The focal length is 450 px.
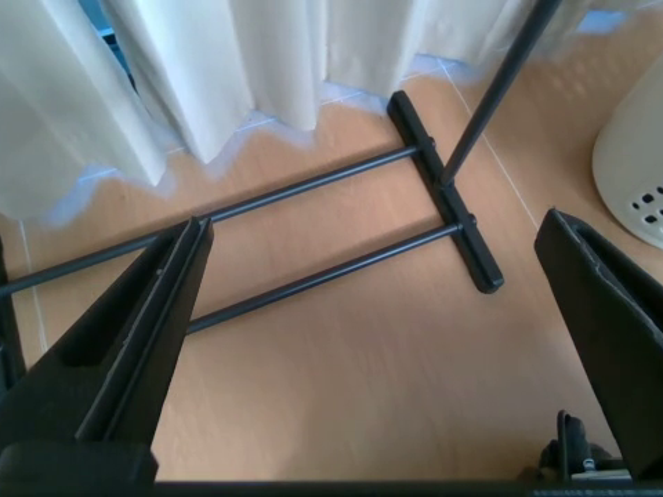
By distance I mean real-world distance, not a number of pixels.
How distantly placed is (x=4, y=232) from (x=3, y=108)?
267mm

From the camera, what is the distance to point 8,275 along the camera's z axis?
74.1cm

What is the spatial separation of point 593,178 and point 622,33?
39.9 centimetres

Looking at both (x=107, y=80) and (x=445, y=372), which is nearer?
(x=107, y=80)

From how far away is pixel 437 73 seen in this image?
35.90 inches

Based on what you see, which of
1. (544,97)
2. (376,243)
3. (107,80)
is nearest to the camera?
(107,80)

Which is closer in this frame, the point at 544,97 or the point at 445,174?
the point at 445,174

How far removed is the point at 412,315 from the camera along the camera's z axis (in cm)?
74.4

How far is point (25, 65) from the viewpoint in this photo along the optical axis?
0.54 m

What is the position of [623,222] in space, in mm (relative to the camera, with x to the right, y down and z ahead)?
(522, -46, 793)

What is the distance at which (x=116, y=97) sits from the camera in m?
0.58

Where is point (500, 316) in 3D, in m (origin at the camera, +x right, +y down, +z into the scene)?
(0.282, 0.113, 0.747)

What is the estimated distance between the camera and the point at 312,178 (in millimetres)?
803

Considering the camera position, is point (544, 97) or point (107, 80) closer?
point (107, 80)

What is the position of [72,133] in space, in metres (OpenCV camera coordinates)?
(-0.380, -0.170, 0.667)

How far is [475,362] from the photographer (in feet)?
2.37

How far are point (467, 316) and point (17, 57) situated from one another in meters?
0.71

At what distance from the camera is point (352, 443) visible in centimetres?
67.6

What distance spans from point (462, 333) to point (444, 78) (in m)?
0.52

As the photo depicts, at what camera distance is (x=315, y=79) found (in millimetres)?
725

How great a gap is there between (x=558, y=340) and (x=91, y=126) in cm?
78.8

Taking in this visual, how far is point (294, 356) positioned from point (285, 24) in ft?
1.58

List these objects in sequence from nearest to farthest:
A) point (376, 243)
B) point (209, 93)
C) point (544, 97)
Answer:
point (209, 93), point (376, 243), point (544, 97)
